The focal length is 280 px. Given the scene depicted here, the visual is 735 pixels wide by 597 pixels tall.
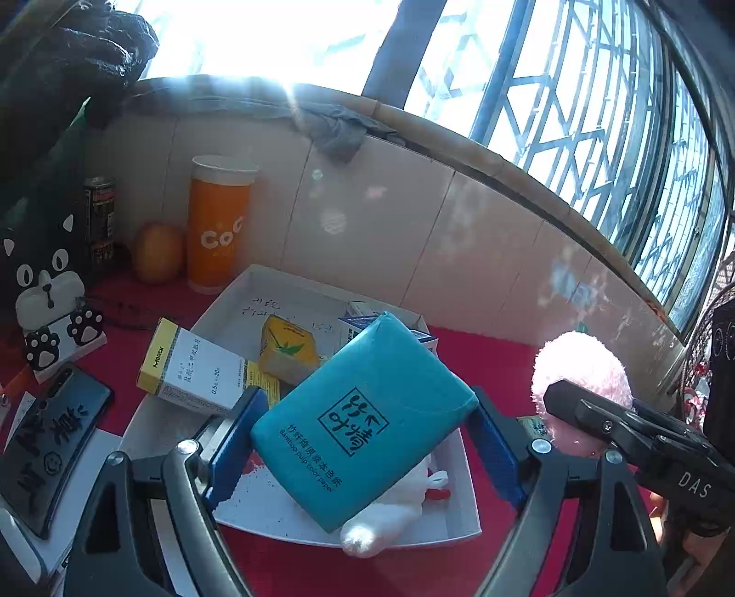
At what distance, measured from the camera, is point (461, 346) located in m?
0.46

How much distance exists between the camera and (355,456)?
8.4 cm

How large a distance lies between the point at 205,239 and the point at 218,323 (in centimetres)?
10.1

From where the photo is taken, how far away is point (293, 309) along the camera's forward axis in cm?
37.2

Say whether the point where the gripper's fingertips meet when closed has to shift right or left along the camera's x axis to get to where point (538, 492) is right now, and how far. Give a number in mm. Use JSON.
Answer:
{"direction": "right", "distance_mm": 45}

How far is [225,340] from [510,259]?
451mm

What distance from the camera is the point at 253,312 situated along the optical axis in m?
0.34

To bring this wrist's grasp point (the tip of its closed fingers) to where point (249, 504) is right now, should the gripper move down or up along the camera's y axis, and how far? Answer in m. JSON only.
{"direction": "down", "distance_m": 0.102}

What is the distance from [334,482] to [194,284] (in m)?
0.33

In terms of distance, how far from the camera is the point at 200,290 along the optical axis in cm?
32.5

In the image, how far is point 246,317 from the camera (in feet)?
1.06

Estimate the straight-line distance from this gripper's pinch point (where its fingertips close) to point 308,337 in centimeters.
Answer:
16.3

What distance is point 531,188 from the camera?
41.2 cm

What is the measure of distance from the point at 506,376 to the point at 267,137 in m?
0.50

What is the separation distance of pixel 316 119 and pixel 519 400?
483 mm

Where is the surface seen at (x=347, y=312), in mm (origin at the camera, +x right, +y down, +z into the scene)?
(-22, 2, 365)

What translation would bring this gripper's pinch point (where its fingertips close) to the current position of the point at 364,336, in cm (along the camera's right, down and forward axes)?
(0.1, -2.5, -2.5)

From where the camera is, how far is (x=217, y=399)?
17.5cm

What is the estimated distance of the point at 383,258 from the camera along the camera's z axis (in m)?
0.41

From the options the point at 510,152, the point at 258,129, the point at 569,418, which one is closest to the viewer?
the point at 569,418

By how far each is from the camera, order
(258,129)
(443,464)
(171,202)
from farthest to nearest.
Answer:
(171,202)
(258,129)
(443,464)

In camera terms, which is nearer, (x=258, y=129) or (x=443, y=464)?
(x=443, y=464)

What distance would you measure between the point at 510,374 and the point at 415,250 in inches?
10.29

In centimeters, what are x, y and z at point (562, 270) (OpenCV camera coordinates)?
(40.4, -8.3, 47.1)

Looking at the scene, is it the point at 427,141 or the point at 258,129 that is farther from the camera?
the point at 427,141

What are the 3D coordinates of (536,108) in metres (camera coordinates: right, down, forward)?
(0.447, -0.526, 0.486)

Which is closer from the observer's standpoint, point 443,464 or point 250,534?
point 250,534
